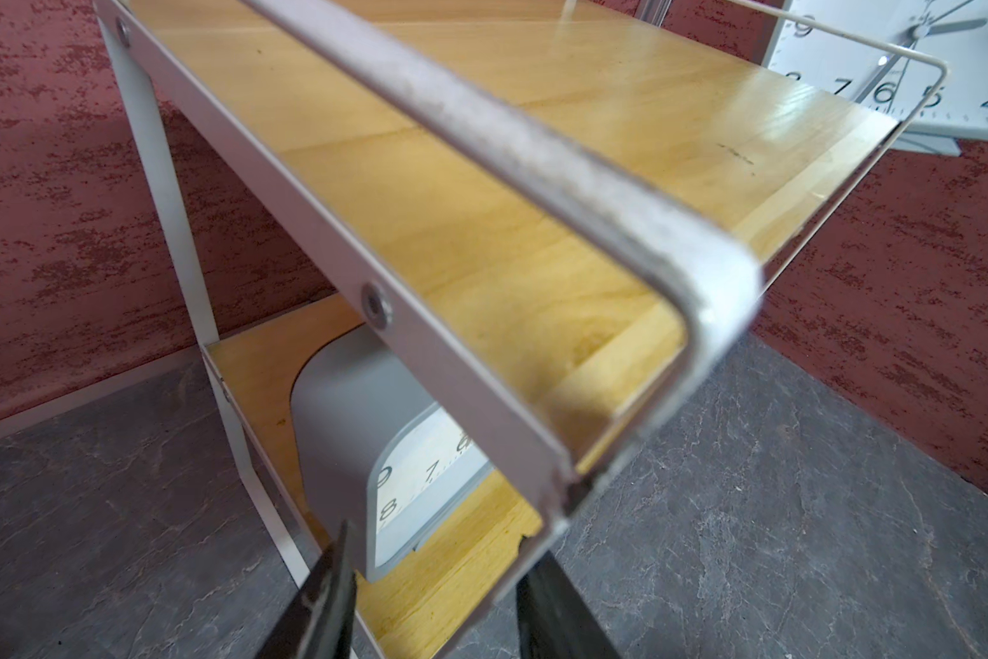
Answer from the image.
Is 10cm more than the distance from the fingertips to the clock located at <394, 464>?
yes
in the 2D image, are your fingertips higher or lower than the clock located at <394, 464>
lower
